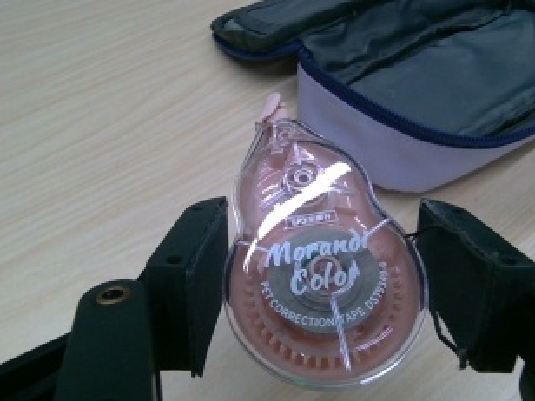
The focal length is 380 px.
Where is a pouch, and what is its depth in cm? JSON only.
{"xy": [438, 80], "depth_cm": 24.8}
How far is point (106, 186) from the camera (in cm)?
21.3
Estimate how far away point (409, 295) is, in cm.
8.7
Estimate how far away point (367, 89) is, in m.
0.244
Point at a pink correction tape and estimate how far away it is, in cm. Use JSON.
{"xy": [325, 289], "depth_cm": 8.7}
